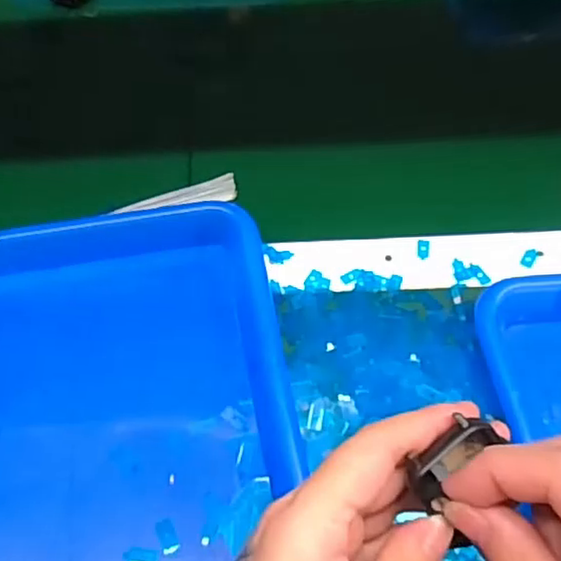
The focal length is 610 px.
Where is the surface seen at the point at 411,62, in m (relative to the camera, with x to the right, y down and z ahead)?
(0.218, -0.363, 1.010)

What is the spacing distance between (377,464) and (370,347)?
0.159m

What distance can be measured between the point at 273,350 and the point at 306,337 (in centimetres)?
3.9

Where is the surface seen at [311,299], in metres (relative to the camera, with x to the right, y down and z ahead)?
(0.019, 0.011, 0.396)

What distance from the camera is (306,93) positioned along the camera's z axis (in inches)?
41.92

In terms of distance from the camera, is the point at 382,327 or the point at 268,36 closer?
the point at 382,327

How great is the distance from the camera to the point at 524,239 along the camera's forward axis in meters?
0.431

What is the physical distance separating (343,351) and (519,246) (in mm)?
145

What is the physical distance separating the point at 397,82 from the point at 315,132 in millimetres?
163

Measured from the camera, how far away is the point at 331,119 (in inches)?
42.35

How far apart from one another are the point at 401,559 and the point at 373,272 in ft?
0.691

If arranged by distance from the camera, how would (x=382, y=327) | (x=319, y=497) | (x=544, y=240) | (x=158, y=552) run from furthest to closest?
(x=544, y=240), (x=382, y=327), (x=158, y=552), (x=319, y=497)

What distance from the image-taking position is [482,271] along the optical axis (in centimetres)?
40.5

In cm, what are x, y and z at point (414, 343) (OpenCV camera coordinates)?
(8.0, 3.7, 38.0)

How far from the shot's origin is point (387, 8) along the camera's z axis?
98.6 cm

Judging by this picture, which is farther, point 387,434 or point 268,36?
point 268,36

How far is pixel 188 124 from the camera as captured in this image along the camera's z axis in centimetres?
105.9

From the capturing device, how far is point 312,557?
0.203m

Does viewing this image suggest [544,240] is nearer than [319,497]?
No

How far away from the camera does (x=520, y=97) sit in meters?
0.972

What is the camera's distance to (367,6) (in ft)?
3.263

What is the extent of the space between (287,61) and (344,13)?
0.121 meters

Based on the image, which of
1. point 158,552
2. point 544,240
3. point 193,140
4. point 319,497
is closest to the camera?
point 319,497
